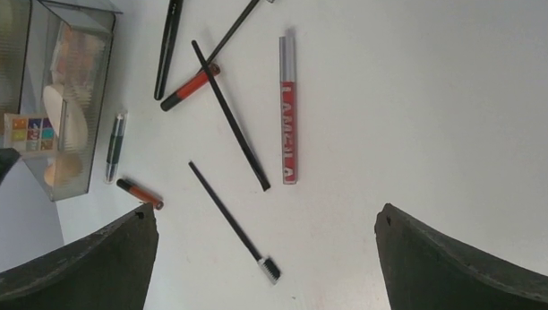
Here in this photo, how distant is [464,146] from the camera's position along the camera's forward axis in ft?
0.868

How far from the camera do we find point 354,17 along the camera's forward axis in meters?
0.308

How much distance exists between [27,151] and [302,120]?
0.440m

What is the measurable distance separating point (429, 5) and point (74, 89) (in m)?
0.413

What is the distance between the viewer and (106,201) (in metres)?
0.623

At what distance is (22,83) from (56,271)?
0.529 meters

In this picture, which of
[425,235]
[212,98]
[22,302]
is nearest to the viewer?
[22,302]

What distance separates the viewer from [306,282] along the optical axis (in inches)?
14.53

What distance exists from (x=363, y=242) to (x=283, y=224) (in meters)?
0.088

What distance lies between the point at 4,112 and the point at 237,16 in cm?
36.1

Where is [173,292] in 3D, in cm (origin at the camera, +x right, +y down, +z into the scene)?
(-14.0, 19.0, 52.6)

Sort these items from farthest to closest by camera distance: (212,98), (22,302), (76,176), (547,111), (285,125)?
(76,176) > (212,98) > (285,125) > (547,111) > (22,302)

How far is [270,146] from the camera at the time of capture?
380mm

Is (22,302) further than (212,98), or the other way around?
(212,98)

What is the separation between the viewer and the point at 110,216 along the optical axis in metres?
0.619

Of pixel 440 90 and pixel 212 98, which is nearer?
pixel 440 90

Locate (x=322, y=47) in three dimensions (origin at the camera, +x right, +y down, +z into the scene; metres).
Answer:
(0.041, -0.091, 0.329)

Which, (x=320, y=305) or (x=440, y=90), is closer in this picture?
(x=440, y=90)

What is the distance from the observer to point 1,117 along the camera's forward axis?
51.8 cm

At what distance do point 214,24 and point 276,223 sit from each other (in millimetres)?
219

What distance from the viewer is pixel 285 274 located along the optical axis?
0.385m

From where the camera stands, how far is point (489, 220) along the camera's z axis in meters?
0.259

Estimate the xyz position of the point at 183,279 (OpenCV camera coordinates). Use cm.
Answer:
(-12.1, 16.4, 50.4)
